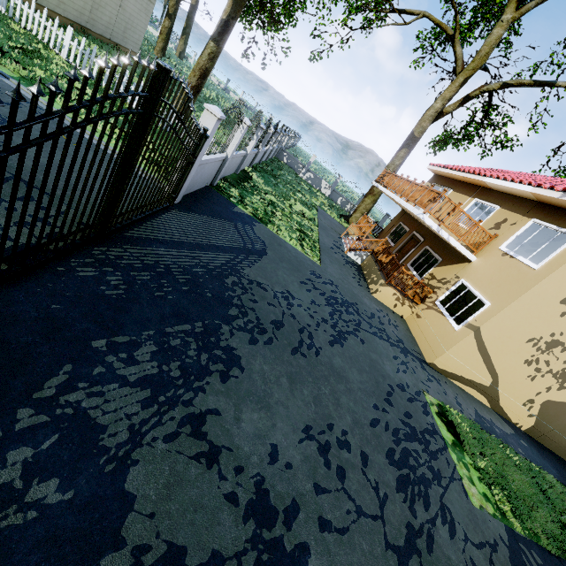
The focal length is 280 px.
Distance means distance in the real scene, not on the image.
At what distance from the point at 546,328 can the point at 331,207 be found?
17.9 metres

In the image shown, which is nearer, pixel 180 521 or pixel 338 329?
pixel 180 521

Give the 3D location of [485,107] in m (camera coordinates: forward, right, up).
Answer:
(22.80, 16.35, 14.14)

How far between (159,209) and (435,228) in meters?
9.80

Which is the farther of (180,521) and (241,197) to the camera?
(241,197)

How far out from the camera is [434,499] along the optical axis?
5.14m

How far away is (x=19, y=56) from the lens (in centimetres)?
826

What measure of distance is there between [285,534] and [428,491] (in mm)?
3468

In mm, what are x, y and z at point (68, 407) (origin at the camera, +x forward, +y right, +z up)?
(2854, -2162, -1253)

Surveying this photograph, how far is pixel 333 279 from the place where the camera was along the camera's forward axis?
10945 millimetres

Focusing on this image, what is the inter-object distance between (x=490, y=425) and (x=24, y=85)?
56.3 ft

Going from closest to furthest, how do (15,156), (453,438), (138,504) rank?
(138,504), (15,156), (453,438)

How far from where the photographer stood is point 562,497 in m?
8.59

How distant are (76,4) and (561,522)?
27.3m

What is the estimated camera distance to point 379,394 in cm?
668

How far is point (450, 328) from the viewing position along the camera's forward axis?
34.1 feet

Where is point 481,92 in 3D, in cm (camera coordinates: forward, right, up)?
(1908, 1338, 1285)

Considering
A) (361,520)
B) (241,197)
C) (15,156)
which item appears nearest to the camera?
(361,520)

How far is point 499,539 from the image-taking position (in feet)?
17.7

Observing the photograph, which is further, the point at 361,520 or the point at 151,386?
the point at 361,520

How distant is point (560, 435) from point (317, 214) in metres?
15.9

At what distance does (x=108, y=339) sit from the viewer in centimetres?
364

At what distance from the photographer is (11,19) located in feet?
32.1
